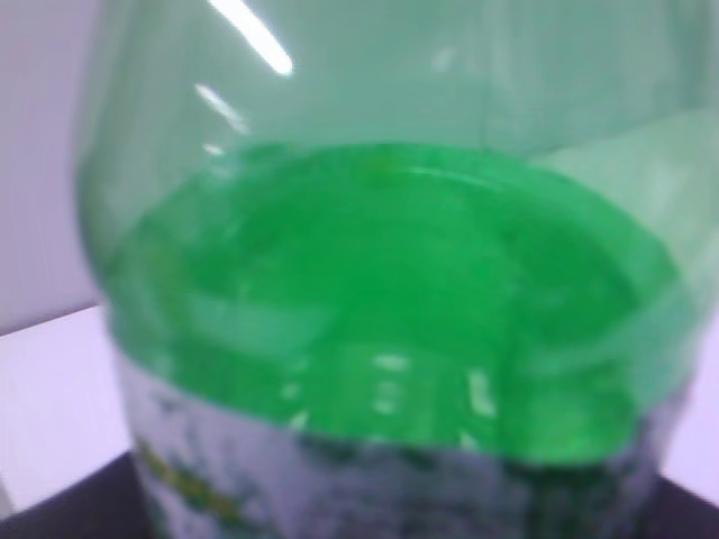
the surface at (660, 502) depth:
7 centimeters
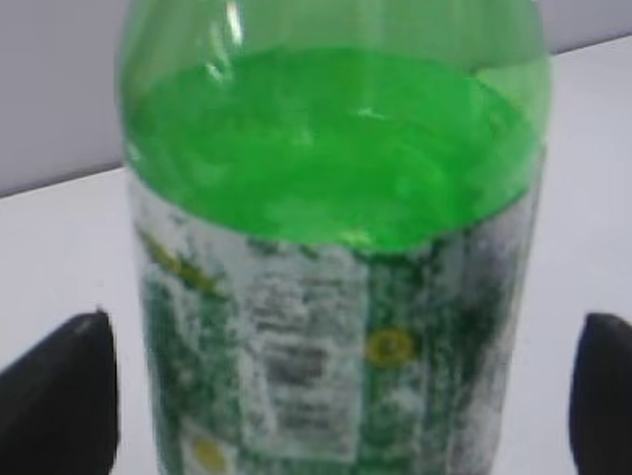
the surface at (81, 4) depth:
37 centimeters
